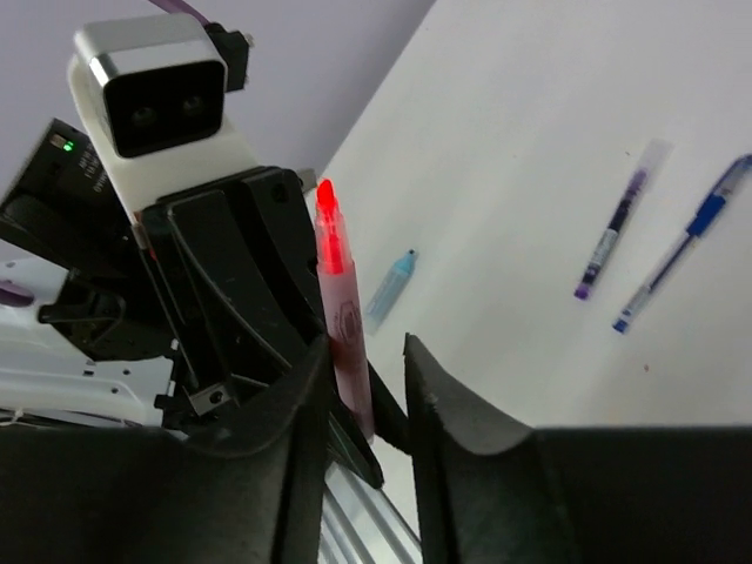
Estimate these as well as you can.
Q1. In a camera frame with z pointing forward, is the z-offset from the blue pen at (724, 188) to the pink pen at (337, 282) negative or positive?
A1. Negative

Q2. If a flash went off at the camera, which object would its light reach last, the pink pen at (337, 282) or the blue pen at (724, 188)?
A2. The blue pen

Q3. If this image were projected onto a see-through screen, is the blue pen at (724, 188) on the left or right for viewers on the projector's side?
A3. Right

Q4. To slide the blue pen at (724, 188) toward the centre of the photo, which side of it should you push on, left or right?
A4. Right

